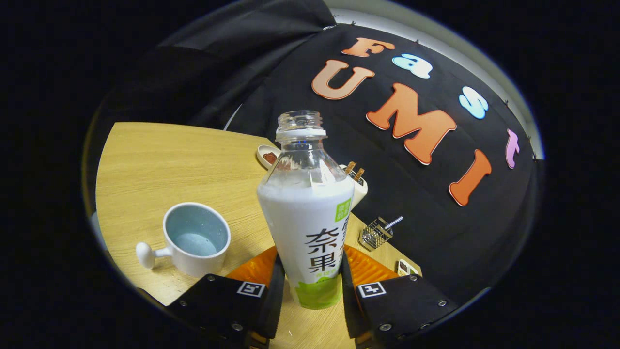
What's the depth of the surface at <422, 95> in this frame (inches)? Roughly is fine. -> 17 in
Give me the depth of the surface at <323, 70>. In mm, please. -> 611 mm
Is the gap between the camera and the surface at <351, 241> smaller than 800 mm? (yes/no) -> yes
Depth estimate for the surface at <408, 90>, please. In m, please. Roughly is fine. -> 0.46 m
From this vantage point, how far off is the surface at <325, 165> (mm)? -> 85 mm
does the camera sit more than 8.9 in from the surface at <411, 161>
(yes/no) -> yes
